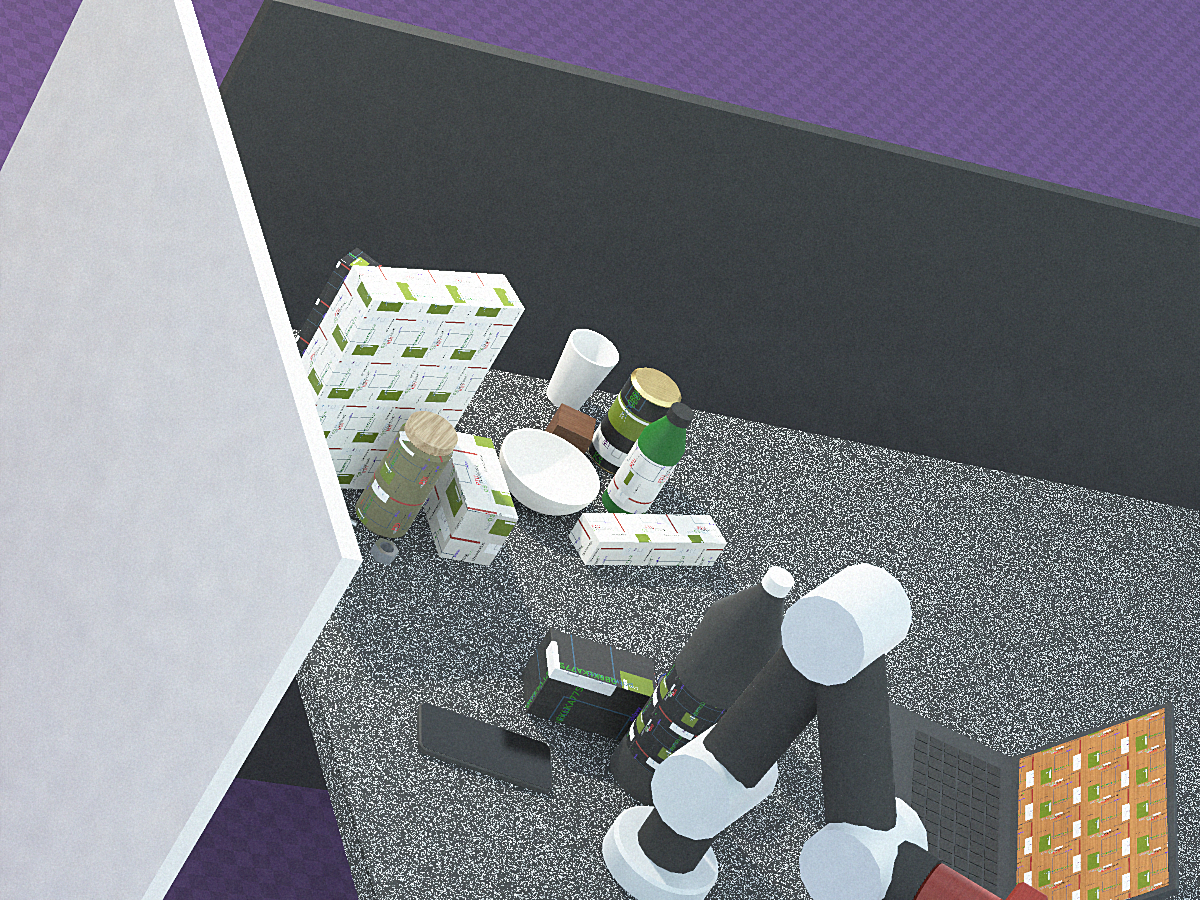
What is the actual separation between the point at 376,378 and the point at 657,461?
418 millimetres

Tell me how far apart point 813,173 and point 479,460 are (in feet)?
2.34

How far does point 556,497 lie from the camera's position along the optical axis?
4.56m

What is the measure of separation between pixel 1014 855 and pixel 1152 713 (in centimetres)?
24.0

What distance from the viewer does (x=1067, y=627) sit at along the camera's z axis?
191.45 inches

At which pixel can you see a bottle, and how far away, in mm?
(703, 680), 4125 mm

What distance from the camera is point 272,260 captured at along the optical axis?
4.75 meters

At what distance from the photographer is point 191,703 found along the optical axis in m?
3.64

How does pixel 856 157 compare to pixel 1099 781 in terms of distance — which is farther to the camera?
pixel 856 157

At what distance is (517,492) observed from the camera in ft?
14.72

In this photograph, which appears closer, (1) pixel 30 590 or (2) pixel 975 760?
(1) pixel 30 590

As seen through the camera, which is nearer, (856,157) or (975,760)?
(975,760)

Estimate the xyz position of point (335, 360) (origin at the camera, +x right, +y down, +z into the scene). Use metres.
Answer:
(-0.284, -0.096, 4.228)

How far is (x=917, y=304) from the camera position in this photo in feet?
16.71

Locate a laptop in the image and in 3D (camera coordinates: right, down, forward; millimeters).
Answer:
[1048, 807], at (508, 405, 4468)

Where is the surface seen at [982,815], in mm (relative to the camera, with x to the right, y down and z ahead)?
(433, 414, 4467)

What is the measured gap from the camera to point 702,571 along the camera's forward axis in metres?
4.59

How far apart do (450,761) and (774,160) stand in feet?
3.50

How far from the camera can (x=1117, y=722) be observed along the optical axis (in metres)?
4.53
